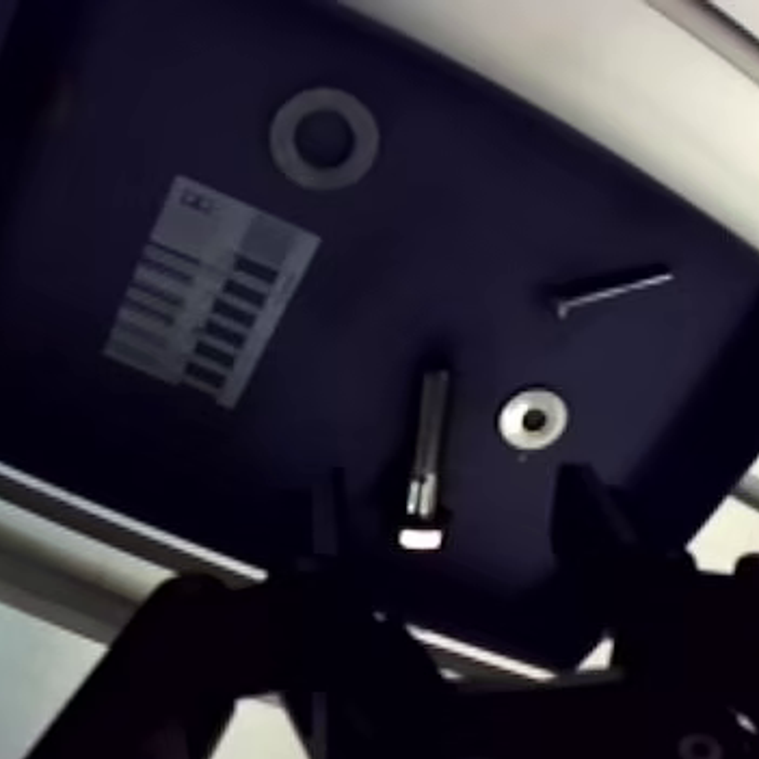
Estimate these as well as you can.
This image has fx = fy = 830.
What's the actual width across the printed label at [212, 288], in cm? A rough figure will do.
4 cm.

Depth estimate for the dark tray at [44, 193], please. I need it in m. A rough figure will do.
0.18 m.

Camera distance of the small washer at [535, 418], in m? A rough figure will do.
0.21 m.

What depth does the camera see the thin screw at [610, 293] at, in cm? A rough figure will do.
19 cm.

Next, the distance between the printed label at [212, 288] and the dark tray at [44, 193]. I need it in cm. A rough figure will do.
5 cm.

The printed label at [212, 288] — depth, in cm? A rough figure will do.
19 cm.

